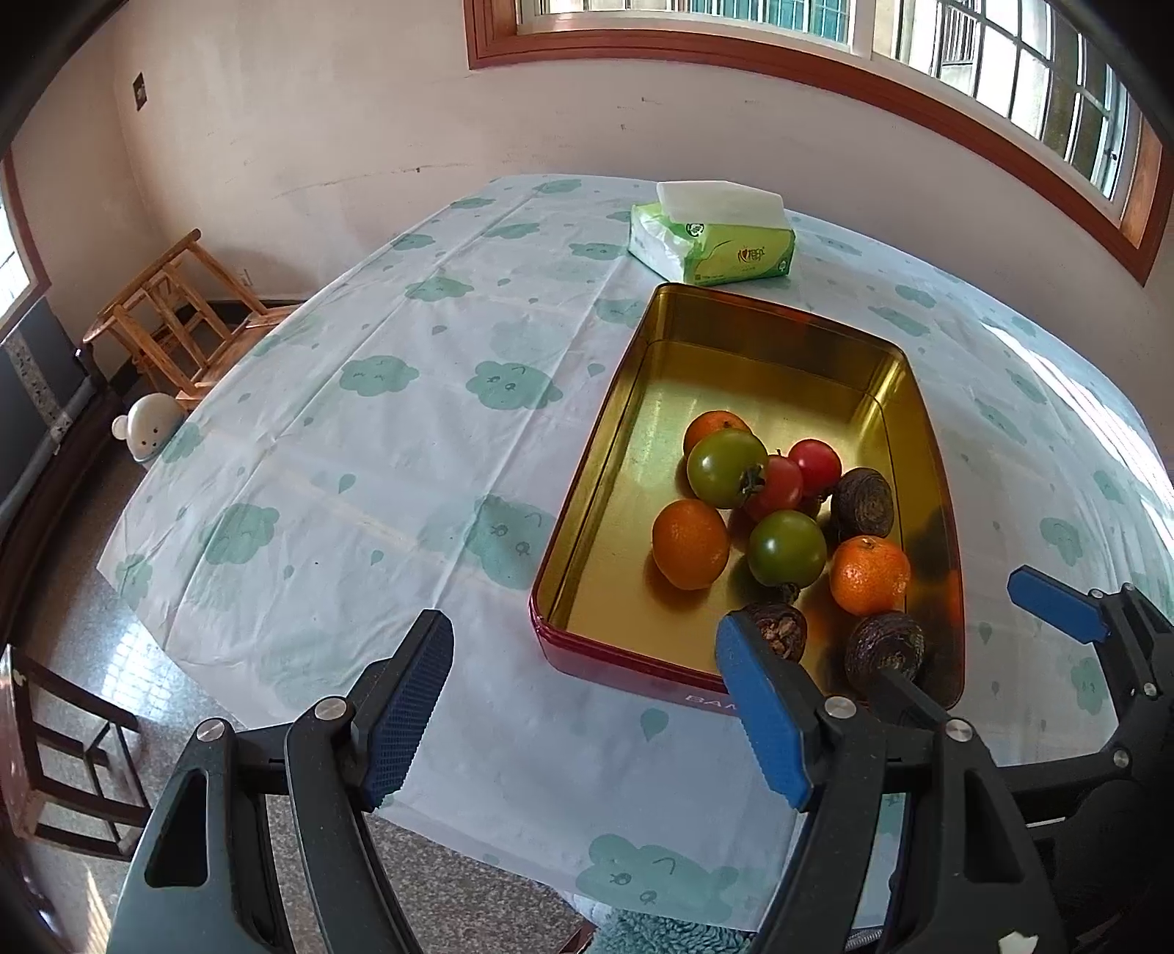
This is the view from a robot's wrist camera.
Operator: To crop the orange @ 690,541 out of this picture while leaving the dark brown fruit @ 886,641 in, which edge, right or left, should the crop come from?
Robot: left
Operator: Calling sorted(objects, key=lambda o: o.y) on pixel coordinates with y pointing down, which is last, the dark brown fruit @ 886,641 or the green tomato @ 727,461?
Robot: the dark brown fruit
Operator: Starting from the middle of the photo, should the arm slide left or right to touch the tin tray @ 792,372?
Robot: right
